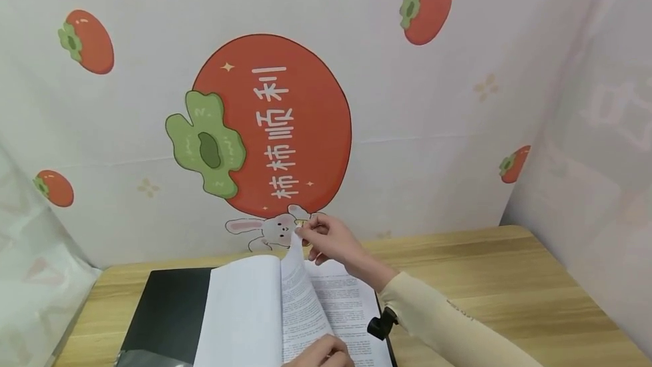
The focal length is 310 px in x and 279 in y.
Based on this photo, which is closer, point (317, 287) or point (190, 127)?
point (190, 127)

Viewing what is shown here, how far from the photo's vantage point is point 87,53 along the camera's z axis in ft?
1.516

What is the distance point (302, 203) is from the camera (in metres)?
0.665

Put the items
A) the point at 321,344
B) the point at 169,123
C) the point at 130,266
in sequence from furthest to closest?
the point at 130,266 > the point at 169,123 > the point at 321,344

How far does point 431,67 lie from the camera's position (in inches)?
21.37

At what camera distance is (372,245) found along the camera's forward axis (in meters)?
0.747

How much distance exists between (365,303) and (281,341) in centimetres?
18.0

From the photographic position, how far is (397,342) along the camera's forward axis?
1.769ft

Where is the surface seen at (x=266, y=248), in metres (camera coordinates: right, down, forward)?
(-0.143, 0.171, 0.723)

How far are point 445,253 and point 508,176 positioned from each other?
218 mm

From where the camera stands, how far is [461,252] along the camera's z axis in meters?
0.705

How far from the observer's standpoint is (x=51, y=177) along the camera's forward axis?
21.91 inches

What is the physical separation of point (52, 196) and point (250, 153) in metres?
0.419

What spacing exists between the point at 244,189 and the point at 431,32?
1.450 feet

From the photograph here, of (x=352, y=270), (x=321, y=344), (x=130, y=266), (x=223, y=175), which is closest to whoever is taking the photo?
(x=321, y=344)

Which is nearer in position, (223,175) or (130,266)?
(223,175)

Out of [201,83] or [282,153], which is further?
[282,153]

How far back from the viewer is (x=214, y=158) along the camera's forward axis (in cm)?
58.0

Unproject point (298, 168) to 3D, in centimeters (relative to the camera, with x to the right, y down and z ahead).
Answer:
(-5.5, -3.2, 61.9)

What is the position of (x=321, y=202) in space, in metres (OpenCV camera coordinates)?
(-0.012, 0.047, 0.674)

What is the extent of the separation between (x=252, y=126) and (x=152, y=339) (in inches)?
26.94

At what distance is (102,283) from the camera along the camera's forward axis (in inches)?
25.60

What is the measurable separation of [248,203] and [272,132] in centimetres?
18.4
